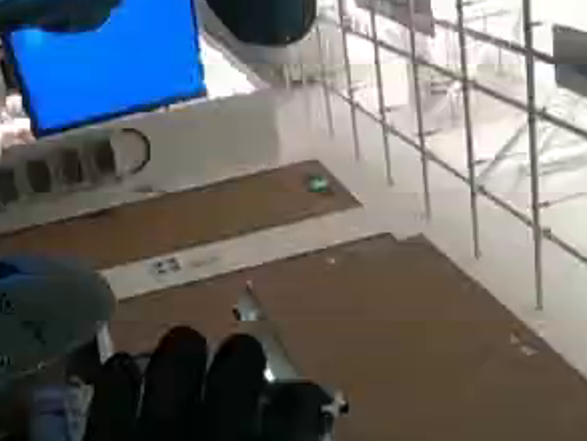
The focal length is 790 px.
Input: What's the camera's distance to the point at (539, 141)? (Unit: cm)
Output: 392.9
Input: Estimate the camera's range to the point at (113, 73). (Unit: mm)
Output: 1246
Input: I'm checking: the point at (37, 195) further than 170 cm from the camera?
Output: Yes
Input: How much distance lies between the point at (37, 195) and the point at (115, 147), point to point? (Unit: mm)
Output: 496
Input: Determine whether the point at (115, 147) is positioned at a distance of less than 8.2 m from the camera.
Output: Yes
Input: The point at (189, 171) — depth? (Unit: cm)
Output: 447.3
